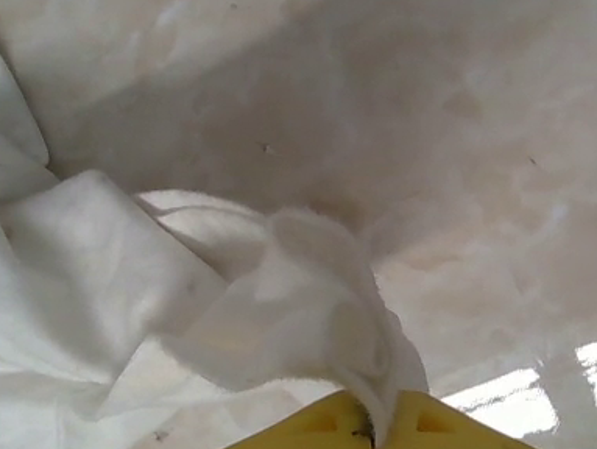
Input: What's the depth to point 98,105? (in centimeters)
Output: Maybe 27.5 cm.
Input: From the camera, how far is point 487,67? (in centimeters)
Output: It's roughly 22.5 cm from the lens.
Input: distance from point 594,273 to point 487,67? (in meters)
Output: Around 0.090 m.
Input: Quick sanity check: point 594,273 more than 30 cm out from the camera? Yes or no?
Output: no
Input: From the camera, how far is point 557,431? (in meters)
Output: 0.240 m or so.
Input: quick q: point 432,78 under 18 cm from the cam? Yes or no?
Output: no
